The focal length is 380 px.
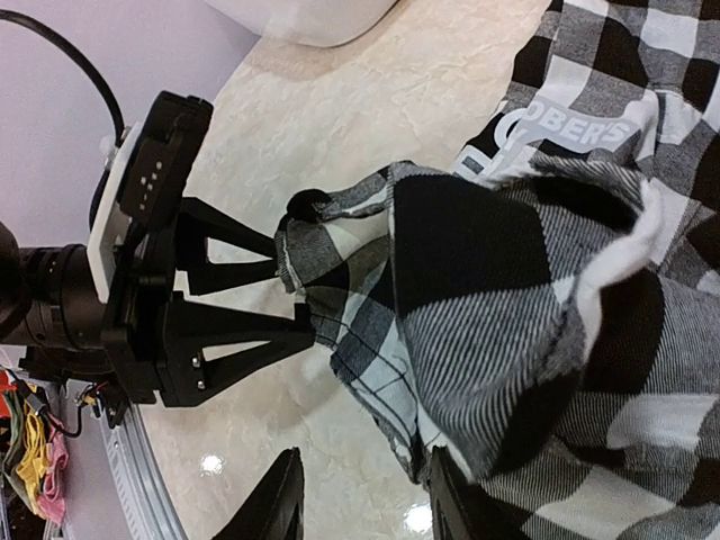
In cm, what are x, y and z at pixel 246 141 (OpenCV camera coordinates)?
(-13.2, -14.6, 41.2)

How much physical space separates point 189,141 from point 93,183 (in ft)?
1.795

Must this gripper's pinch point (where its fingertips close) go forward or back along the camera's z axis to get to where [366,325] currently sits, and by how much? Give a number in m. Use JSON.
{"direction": "forward", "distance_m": 0.080}

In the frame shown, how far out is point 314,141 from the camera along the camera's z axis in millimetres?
337

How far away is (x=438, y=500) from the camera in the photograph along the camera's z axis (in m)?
0.080

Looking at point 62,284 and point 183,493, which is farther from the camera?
point 183,493

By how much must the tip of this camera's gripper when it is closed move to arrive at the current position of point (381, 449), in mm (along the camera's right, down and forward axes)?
(11, 57, 122)

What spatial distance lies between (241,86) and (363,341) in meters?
0.453

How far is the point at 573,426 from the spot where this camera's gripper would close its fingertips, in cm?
7.7

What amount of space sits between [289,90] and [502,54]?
0.792 feet

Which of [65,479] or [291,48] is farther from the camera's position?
[65,479]

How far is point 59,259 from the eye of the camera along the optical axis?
0.158 metres

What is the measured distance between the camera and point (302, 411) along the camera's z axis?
25.7 centimetres

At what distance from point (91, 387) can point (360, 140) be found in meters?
0.469

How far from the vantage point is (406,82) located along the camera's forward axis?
0.293 meters

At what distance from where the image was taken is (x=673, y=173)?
0.141 metres

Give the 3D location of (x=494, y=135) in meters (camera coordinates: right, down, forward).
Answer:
(0.081, -0.081, 0.216)

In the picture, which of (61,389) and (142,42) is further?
(61,389)

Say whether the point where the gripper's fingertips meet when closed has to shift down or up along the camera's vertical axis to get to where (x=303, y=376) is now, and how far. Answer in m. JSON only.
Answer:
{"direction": "down", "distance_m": 0.024}

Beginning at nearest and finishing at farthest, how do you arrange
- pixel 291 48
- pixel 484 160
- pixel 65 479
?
pixel 484 160 < pixel 291 48 < pixel 65 479

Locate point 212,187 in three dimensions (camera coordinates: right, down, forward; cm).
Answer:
(-17.9, -9.7, 42.8)

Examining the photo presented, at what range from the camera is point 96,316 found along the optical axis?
6.21 inches

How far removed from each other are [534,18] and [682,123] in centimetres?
15.4

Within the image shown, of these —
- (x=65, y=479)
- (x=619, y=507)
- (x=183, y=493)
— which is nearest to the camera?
(x=619, y=507)

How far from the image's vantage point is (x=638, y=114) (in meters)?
0.156

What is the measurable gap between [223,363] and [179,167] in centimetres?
10.7

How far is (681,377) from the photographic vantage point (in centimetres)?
10.2
